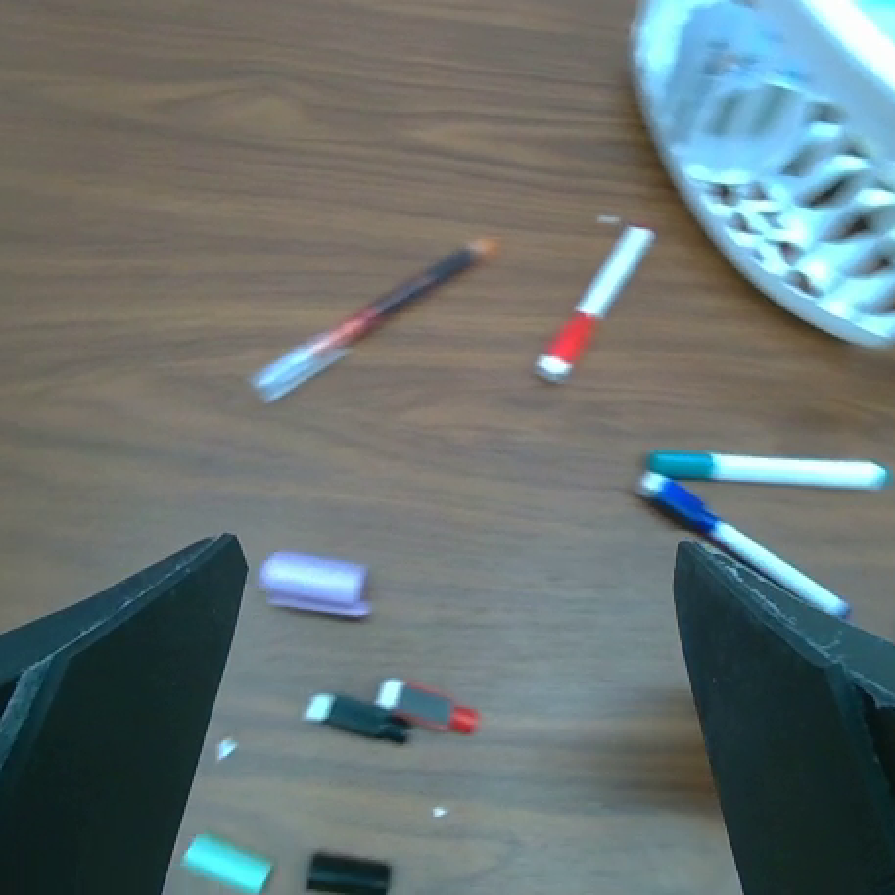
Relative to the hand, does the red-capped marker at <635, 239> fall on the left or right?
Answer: Confirmed: right.
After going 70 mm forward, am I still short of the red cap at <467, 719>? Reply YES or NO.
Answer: NO
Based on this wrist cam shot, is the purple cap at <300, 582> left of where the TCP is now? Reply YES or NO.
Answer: YES
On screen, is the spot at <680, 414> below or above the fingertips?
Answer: In the photo, the spot at <680, 414> is above the fingertips.
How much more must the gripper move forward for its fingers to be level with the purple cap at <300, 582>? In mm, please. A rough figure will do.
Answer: Approximately 79 mm.
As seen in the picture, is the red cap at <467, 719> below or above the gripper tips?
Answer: The red cap at <467, 719> appears below the gripper tips in the picture.
